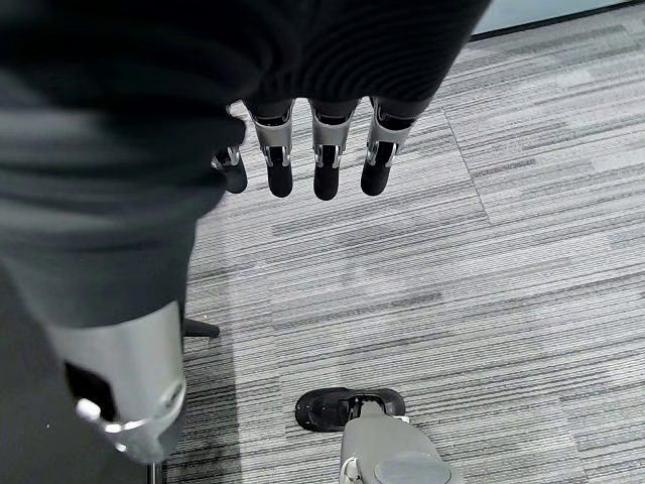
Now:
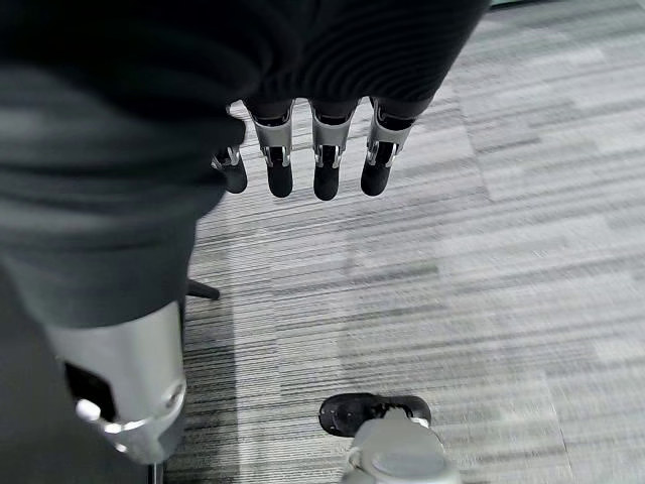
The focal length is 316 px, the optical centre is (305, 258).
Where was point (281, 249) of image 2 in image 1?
[281, 281]
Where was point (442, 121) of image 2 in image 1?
[436, 147]
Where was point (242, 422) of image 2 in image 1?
[246, 470]
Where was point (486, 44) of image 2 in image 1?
[474, 71]
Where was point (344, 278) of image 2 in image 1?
[346, 309]
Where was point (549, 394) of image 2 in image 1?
[566, 421]
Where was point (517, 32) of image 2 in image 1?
[503, 58]
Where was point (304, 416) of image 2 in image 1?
[312, 460]
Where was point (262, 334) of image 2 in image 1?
[264, 371]
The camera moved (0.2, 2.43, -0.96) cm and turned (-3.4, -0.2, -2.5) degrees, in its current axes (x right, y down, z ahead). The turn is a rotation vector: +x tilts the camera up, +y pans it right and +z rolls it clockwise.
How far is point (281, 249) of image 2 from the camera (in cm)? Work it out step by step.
In image 1: (281, 281)
Lens distortion: small
Without the rotation = (281, 281) rotated by (3.4, 0.2, 2.5) degrees = (282, 261)
Parallax in y = 261 - 249 = 12 px
Pixels from centre = 261 - 258 = 3 px
Depth = (focal length * move down - pixels from centre * move ahead) / parallax = (316 * 2.43 - 3 * (-0.96)) / 12 = (767.88 - (-2.88)) / 12 = 770.76 / 12 = 64.2 cm
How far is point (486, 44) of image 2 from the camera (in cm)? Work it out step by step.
In image 1: (474, 71)
Lens distortion: small
Without the rotation = (474, 71) rotated by (3.4, 0.2, 2.5) degrees = (491, 52)
Parallax in y = 52 - 44 = 8 px, too small to triangulate
Estimated depth ≈ 69.7 cm
